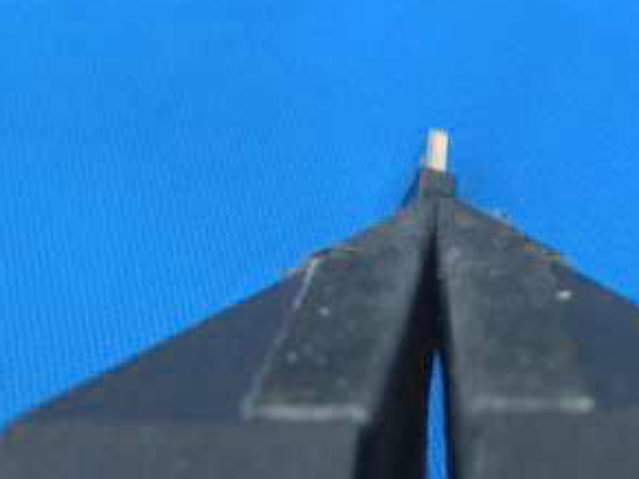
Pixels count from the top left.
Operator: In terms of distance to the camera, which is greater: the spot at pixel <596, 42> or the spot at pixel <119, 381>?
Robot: the spot at pixel <596, 42>
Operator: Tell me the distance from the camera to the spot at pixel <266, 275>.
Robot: 26.3 cm
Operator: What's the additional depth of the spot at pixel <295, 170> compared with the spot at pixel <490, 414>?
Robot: 17.9 cm
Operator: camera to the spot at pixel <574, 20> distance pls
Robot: 31.2 cm
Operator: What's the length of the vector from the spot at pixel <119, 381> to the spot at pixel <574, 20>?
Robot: 22.8 cm
